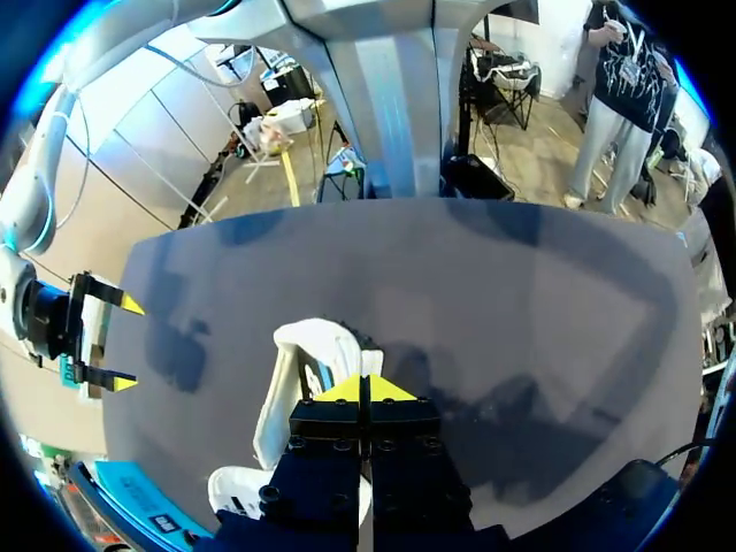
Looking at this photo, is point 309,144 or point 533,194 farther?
point 309,144

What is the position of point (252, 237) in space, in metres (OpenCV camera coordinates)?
(-0.199, -0.077, 0.388)

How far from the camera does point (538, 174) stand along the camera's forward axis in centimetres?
116.5

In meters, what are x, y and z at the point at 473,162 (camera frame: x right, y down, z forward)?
(0.446, -0.496, 0.858)

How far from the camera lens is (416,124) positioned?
487 mm

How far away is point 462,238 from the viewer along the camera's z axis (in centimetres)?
30.1

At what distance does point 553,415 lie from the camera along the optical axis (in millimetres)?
189

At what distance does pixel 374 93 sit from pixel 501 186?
24.68 inches

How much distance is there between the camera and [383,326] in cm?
28.2

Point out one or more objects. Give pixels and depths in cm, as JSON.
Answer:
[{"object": "shoe", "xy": [301, 375], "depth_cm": 21.3}]

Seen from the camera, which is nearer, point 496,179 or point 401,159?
point 401,159

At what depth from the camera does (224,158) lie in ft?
6.572

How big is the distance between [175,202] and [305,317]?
2.194m

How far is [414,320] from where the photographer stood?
276 millimetres

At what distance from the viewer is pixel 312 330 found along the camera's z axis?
0.181 metres

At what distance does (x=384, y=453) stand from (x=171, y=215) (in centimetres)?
237.8

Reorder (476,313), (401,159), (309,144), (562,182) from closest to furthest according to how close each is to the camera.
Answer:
(476,313) → (401,159) → (562,182) → (309,144)

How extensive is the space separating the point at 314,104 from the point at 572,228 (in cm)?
227.3
